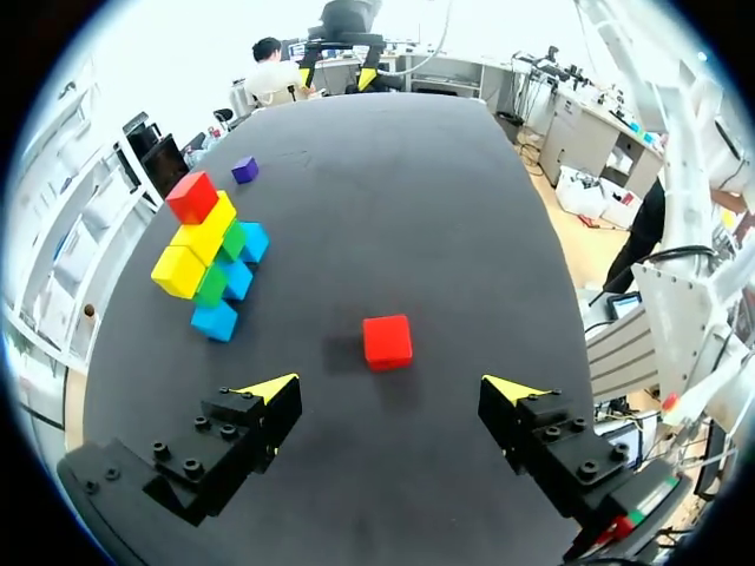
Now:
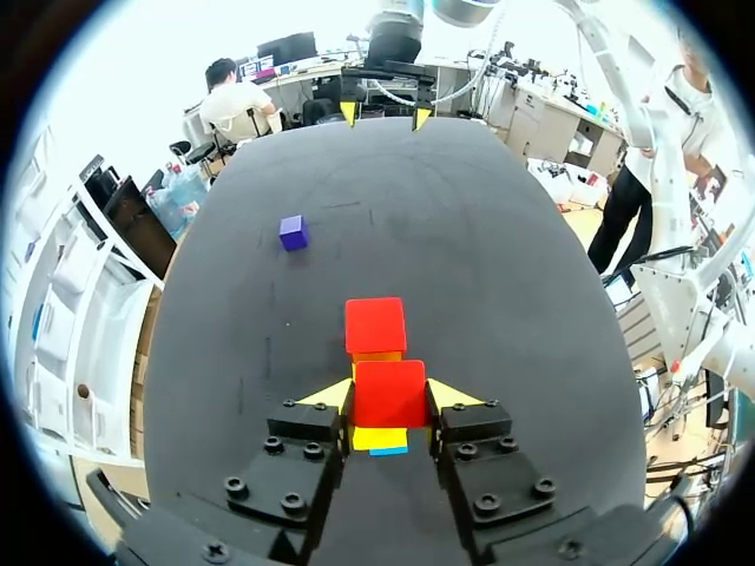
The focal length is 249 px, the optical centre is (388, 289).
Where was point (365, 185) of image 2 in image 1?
[322, 140]
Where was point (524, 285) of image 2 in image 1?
[428, 224]
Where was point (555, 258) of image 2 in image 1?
[491, 209]
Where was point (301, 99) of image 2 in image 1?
[347, 84]
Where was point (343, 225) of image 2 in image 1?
[285, 167]
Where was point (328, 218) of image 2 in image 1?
[278, 162]
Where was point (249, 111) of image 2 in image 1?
[290, 88]
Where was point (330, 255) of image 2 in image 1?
[263, 187]
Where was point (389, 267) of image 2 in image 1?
[298, 196]
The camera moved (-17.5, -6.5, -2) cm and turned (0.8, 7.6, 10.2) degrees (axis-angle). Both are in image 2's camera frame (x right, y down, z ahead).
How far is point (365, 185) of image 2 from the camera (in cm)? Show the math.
Match in image 1: (322, 140)
Lens distortion: too large to triangulate
Depth by eye: about 37.9 cm
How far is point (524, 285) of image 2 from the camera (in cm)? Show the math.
Match in image 1: (428, 224)
Lens distortion: too large to triangulate
Depth by eye: about 28.1 cm
